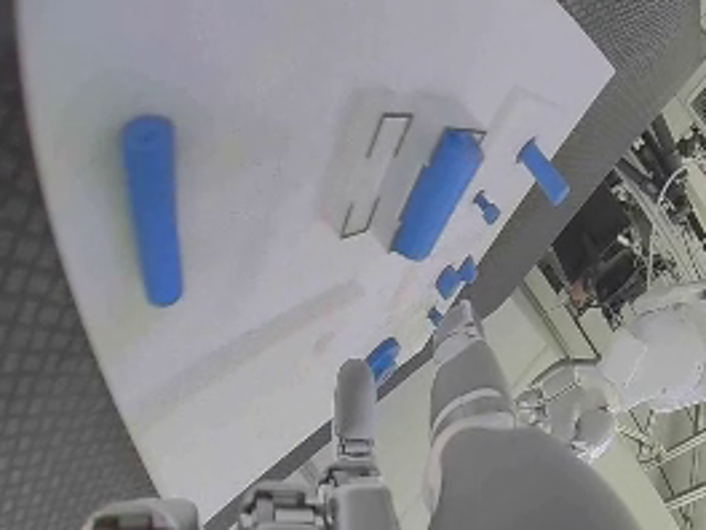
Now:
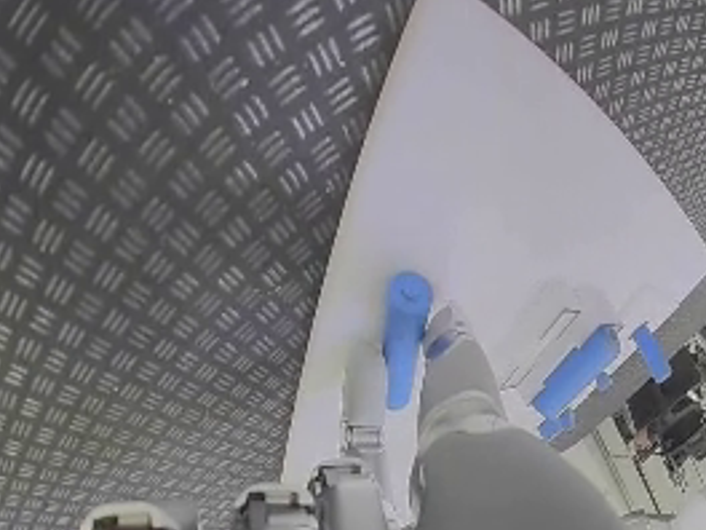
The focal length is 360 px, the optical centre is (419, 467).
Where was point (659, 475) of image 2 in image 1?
[598, 326]
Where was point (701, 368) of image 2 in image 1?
[631, 212]
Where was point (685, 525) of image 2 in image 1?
[611, 364]
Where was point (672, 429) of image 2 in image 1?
[606, 277]
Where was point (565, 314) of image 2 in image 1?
[389, 120]
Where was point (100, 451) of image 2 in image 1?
out of view
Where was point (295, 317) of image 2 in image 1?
[38, 230]
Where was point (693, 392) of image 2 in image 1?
[624, 236]
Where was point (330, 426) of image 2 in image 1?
[140, 334]
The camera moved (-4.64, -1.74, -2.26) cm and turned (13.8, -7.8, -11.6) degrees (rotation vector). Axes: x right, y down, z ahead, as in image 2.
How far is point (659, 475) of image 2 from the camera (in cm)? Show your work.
In image 1: (598, 326)
Lens distortion: too large to triangulate
Estimated depth ≈ 198.1 cm
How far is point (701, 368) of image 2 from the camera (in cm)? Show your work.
In image 1: (631, 212)
Lens distortion: too large to triangulate
Estimated depth ≈ 148.0 cm
